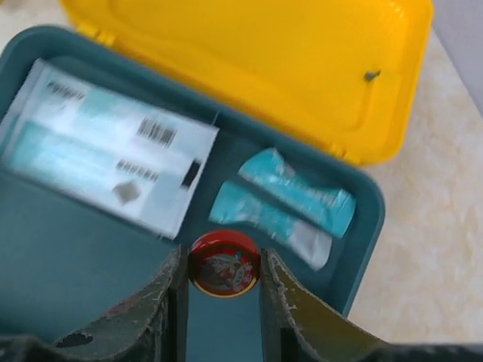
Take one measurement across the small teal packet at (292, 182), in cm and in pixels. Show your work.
Actual size ≈ 7.1 cm
Opposite edges: (252, 157), (350, 220)
Apparent size = sqrt((350 - 252)^2 + (220 - 157)^2) = 117 px
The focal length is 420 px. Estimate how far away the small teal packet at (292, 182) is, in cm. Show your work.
Distance = focal length * actual size / apparent size = 420 * 7.1 / 117 = 25.5 cm
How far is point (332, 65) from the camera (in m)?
0.29
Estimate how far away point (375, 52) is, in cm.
30.0
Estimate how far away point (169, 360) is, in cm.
8.3
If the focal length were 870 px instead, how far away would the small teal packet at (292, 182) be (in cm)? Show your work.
Distance = focal length * actual size / apparent size = 870 * 7.1 / 117 = 52.8 cm
